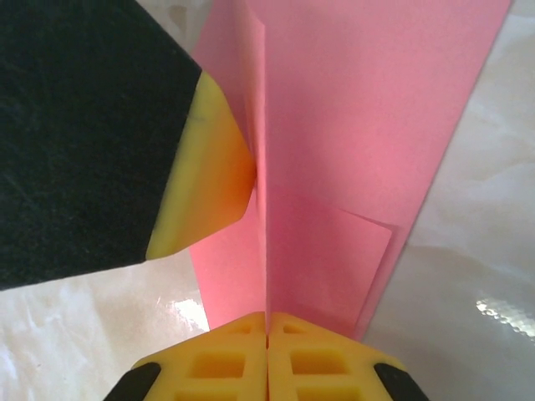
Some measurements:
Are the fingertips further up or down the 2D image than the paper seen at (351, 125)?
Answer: down
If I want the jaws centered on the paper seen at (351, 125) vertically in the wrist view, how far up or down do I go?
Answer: 5.1 centimeters up
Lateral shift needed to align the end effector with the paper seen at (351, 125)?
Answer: 2.5 centimeters to the right
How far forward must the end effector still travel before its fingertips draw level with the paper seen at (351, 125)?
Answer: 3.1 centimeters
